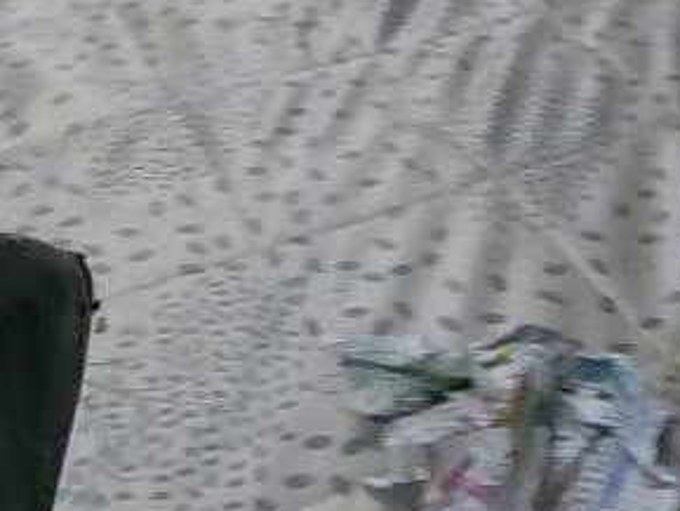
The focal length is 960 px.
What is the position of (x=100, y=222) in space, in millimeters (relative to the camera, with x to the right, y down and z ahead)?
(-92, -12, 364)

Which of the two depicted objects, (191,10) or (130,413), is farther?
(191,10)

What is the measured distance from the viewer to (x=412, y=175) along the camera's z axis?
383 millimetres

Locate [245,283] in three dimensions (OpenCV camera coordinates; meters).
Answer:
(-0.033, 0.010, 0.340)

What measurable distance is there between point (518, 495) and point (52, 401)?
19.2 cm

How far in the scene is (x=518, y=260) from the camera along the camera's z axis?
1.144 feet

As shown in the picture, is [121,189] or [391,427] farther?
[121,189]

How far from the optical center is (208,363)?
1.030ft

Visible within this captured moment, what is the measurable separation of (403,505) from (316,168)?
6.08 inches

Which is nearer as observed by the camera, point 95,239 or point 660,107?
point 95,239

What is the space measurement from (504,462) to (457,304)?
0.265 feet

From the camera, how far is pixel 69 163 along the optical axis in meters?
0.389

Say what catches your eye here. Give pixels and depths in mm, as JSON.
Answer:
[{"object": "crumpled paper ball", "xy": [514, 446], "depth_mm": 264}]

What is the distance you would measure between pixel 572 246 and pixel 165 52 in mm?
214

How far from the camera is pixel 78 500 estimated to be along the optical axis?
0.279m

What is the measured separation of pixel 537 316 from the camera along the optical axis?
0.330 meters

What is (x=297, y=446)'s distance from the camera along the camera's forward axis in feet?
0.958

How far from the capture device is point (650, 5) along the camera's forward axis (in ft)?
1.577
